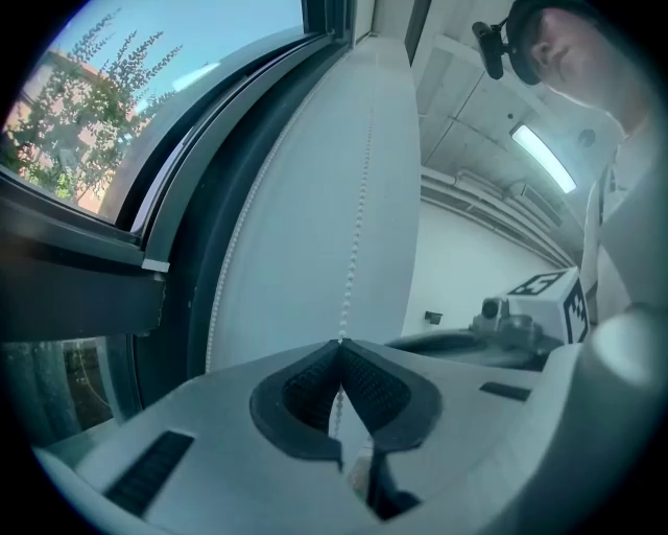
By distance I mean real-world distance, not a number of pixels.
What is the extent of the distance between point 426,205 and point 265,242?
2.281 m

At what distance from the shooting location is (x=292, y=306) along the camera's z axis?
16.8cm

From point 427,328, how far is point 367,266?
6.271ft

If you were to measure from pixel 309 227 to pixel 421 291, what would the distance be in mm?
1852

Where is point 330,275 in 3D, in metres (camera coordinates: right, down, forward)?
(-0.006, 0.011, 0.172)

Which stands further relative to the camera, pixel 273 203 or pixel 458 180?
pixel 458 180

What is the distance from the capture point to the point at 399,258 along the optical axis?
0.170 metres

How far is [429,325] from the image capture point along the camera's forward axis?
1.612m

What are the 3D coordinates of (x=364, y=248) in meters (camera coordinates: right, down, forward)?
(0.032, -0.020, 0.173)

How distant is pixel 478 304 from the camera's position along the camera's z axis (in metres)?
1.630

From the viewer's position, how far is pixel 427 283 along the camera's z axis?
5.585 feet

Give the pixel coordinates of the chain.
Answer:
[357, 231]

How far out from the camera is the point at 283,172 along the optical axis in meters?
0.196

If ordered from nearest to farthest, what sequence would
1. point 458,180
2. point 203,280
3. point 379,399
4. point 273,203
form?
1. point 379,399
2. point 203,280
3. point 273,203
4. point 458,180

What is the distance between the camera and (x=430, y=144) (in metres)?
1.351

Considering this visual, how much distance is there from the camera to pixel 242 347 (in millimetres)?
161

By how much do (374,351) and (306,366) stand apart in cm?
4.0

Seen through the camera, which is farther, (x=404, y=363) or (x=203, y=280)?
(x=203, y=280)
